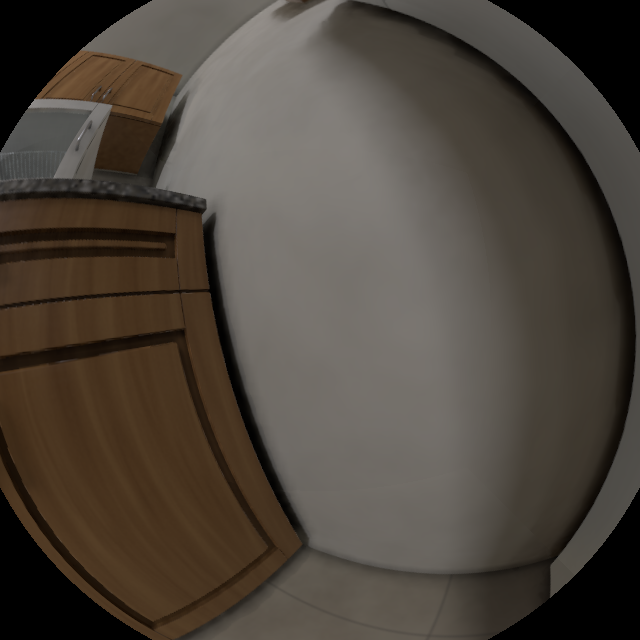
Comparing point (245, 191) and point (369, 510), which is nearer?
point (369, 510)

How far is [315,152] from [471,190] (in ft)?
0.66

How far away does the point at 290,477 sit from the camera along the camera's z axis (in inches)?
12.69

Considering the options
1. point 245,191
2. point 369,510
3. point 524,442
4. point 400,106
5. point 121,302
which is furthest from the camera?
point 245,191

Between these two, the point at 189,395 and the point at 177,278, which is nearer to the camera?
the point at 189,395

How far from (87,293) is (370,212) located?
0.36 meters

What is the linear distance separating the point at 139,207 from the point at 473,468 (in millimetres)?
581

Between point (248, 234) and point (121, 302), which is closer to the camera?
point (121, 302)

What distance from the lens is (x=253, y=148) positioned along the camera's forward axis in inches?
11.60

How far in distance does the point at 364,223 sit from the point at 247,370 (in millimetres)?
282

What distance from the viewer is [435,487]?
0.613ft

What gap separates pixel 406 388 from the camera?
0.20 meters

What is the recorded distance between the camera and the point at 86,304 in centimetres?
15.6

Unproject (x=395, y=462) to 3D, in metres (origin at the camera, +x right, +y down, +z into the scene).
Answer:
(0.092, 0.174, 0.216)

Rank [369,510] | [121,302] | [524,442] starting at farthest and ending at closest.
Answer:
1. [369,510]
2. [121,302]
3. [524,442]

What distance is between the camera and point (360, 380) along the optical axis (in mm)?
233

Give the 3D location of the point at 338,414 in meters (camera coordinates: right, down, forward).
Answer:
(0.023, 0.118, 0.253)

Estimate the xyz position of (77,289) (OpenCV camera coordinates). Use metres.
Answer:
(-0.300, -0.038, 0.145)

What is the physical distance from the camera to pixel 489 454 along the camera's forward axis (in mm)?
153

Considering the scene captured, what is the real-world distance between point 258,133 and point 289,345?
38.5cm

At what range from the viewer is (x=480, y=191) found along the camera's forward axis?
142 millimetres

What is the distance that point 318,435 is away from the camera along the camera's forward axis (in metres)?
0.28

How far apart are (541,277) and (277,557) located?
0.60 m
